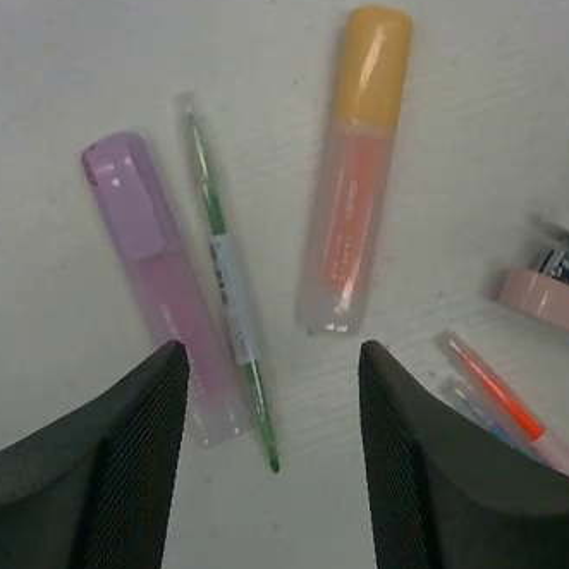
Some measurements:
With the origin at the orange highlighter at pixel column 377, row 35 and x increasing to the left in the image, is the lilac highlighter at pixel column 121, row 172's x coordinate negative or positive? Positive.
If a visual-servo error is the lilac highlighter at pixel column 121, row 172's pixel position minus the green pen at pixel column 224, row 251's, does the x part of that error point left or right? Left.
An arrow drawn on the photo from the green pen at pixel column 224, row 251 to the orange highlighter at pixel column 377, row 35 points which way horizontally, right or left? Right.
